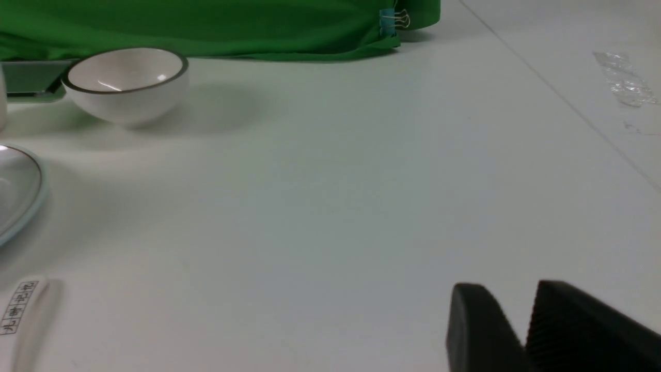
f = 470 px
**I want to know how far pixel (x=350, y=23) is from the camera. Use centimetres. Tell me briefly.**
Pixel (x=350, y=23) is at a depth of 60.4 centimetres.

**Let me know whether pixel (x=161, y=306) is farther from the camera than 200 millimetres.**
Yes

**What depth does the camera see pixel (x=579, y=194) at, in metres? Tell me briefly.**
In this image, the depth of pixel (x=579, y=194) is roughly 0.395 metres.

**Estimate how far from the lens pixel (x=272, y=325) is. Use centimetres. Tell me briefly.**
The estimated depth of pixel (x=272, y=325) from the camera is 28.0 centimetres.

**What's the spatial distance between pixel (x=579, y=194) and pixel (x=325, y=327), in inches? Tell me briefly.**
Between pixel (x=579, y=194) and pixel (x=325, y=327), the distance is 10.0 inches.

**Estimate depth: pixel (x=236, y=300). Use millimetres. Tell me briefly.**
From the lens, pixel (x=236, y=300) is about 293 millimetres away.

